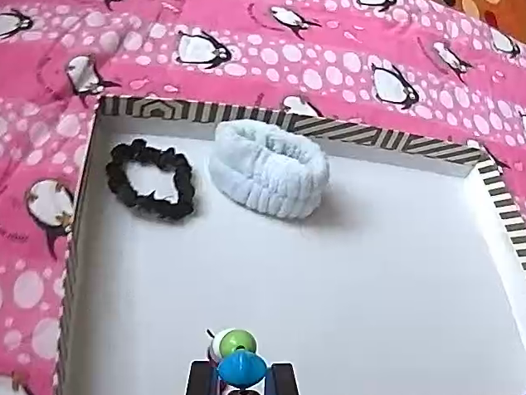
the pale blue scrunchie @ (269, 169) to the black scrunchie @ (151, 178) straight line: 8.4 centimeters.
the striped-edged white tray @ (515, 232) depth estimate: 36.8 centimeters.
the pale blue scrunchie @ (269, 169) grip opening: 8.2 centimeters.
the pale blue scrunchie @ (269, 169) distance from viewpoint: 33.0 centimeters.
